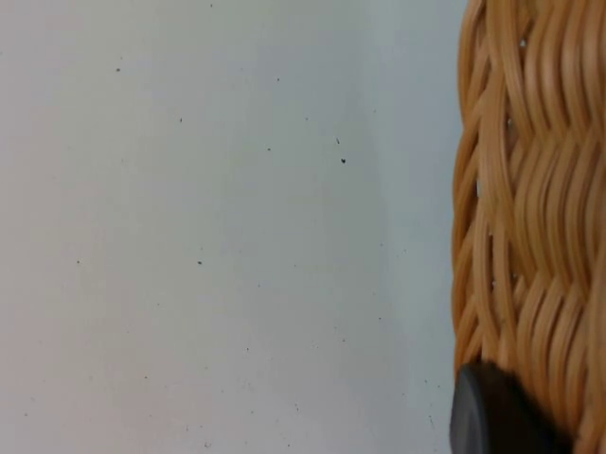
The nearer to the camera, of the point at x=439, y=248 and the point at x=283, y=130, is the point at x=283, y=130.
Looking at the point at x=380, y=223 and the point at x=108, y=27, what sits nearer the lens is the point at x=108, y=27.
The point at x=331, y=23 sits thirty centimetres from the camera.
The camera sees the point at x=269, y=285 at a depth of twenty-eight centimetres.
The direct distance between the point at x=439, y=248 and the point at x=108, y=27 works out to twenty-one centimetres.
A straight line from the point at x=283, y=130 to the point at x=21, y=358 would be fifteen centimetres long.
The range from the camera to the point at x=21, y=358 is twenty-three centimetres.
